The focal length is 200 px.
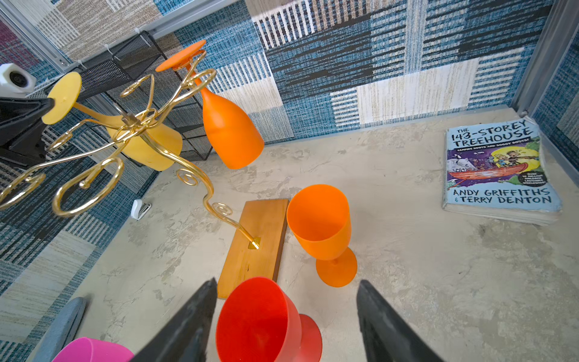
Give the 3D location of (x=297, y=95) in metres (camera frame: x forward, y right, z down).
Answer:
(0.585, 0.032, -0.226)

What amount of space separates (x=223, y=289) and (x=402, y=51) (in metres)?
0.61

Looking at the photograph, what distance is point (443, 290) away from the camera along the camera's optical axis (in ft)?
0.99

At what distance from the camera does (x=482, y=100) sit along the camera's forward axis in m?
0.49

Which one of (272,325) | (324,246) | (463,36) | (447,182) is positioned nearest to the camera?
(324,246)

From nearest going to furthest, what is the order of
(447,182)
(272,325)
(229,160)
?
(272,325) < (229,160) < (447,182)

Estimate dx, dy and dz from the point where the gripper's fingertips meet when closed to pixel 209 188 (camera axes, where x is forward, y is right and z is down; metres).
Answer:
(0.209, -0.115, -0.038)

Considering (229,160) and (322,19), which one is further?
(322,19)

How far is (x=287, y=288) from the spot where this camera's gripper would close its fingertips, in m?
0.32

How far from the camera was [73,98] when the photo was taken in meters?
0.28

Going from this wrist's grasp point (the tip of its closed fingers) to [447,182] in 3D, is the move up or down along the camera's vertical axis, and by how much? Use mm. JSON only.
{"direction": "up", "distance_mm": 46}

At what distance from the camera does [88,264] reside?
0.68 meters

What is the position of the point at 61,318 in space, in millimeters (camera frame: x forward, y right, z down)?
(495, -549, 315)

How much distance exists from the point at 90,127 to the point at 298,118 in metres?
0.72

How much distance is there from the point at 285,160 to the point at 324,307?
37.9 cm

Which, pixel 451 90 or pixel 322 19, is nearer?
pixel 322 19

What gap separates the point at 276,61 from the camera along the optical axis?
53.2cm

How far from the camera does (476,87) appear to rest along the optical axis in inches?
18.72

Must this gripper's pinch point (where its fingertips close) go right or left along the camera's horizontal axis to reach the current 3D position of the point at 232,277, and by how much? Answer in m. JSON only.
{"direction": "left", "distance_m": 0.111}

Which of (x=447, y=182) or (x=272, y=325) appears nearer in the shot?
(x=272, y=325)

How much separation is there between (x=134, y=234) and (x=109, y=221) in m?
0.19

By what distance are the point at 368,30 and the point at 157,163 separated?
0.50 m

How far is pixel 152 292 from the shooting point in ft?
1.58

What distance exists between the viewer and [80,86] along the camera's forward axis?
0.28m

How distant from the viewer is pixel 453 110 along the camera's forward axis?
0.52 m

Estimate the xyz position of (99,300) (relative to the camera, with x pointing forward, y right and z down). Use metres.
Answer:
(0.527, -0.484, 0.293)

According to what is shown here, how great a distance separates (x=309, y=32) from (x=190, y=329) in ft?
1.81
